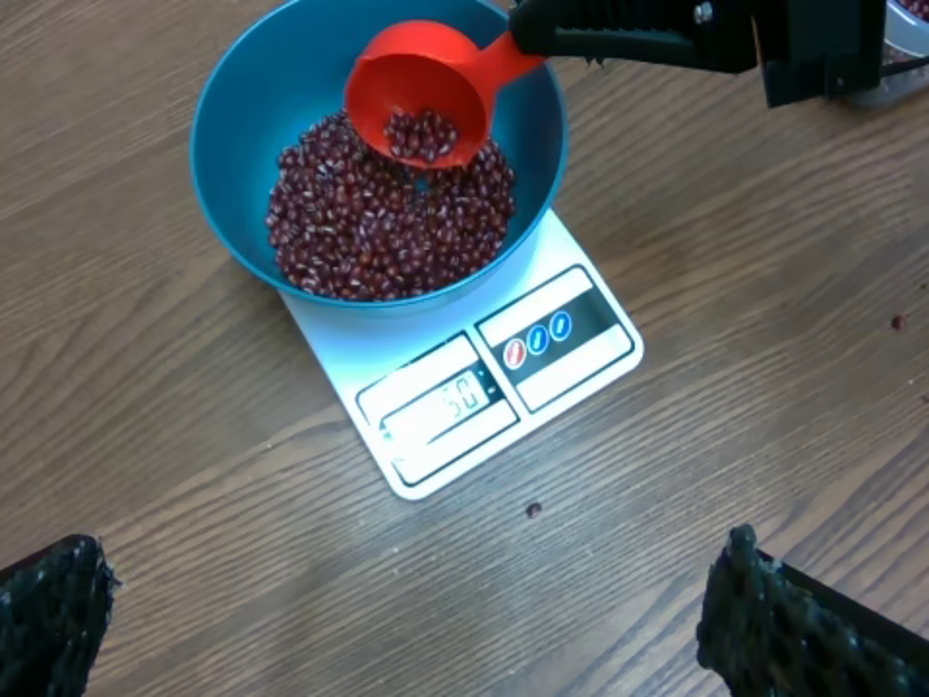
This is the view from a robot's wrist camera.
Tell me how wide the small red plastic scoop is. 5.8 centimeters
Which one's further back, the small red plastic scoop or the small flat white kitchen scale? the small flat white kitchen scale
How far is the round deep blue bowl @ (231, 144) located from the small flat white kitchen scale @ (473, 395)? 17.3 centimeters
